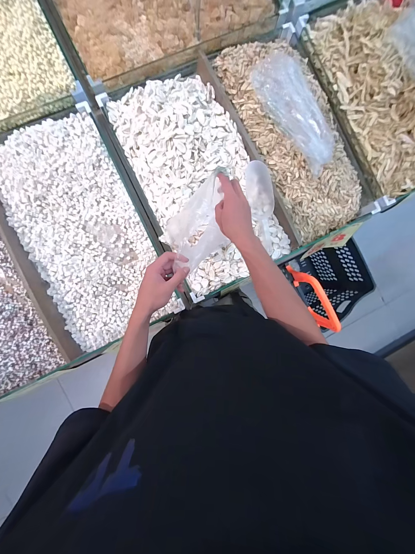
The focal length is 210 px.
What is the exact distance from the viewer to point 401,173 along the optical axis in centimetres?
82.0

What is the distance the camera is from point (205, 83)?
2.479ft

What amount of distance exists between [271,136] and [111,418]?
2.923 feet

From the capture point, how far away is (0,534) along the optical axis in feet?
0.61

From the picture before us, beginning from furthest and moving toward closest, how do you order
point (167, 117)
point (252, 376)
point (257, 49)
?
point (257, 49) → point (167, 117) → point (252, 376)

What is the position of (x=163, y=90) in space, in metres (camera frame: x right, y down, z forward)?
(-0.152, -0.640, 0.710)

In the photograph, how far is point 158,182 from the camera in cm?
70.6

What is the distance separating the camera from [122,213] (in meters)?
0.73

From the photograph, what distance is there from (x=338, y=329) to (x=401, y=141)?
739 millimetres

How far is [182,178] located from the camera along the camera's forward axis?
0.68 metres

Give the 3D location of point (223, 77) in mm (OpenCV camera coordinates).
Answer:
(56, -707, 736)

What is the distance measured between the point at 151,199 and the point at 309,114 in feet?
1.90

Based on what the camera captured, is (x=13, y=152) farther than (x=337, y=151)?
No

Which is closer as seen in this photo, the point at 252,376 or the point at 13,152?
the point at 252,376

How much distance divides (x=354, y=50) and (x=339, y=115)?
22.4 cm

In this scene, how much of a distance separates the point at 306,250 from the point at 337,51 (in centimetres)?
77.7

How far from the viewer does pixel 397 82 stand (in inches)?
28.66

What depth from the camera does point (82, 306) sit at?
70.1 centimetres

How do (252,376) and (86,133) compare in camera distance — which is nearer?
(252,376)

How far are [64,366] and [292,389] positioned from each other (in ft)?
2.42

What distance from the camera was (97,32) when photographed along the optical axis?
729 millimetres

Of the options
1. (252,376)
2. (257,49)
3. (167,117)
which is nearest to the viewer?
(252,376)

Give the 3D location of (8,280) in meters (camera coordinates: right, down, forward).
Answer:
(-0.685, 0.011, 0.715)
